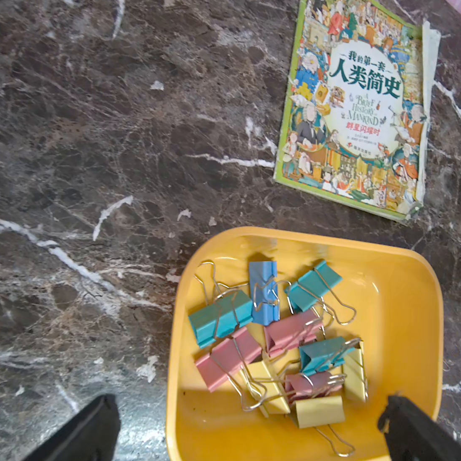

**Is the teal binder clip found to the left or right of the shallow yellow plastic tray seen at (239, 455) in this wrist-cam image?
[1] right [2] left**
1

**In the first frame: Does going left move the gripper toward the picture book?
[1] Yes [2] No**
2

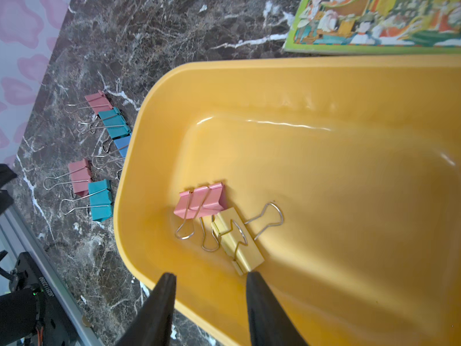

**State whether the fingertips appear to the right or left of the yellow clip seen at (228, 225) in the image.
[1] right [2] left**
2

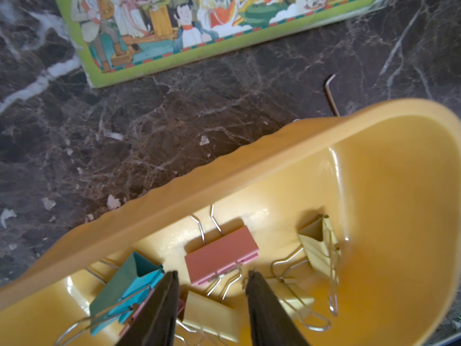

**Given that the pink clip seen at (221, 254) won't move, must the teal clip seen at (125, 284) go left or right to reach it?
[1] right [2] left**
1

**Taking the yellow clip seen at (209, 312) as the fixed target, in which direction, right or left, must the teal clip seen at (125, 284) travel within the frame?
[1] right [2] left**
1

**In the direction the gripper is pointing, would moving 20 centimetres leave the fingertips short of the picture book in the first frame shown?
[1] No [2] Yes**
2

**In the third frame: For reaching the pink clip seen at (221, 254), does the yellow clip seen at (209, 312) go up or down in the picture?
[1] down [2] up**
2

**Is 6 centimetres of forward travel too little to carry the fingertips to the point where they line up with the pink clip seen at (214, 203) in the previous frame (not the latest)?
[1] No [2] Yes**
2

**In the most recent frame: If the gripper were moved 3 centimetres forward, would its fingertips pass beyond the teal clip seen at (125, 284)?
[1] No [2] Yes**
2

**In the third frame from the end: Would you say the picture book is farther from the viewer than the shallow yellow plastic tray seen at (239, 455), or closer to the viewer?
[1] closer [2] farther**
2

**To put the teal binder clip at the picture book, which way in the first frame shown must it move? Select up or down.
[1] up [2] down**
1

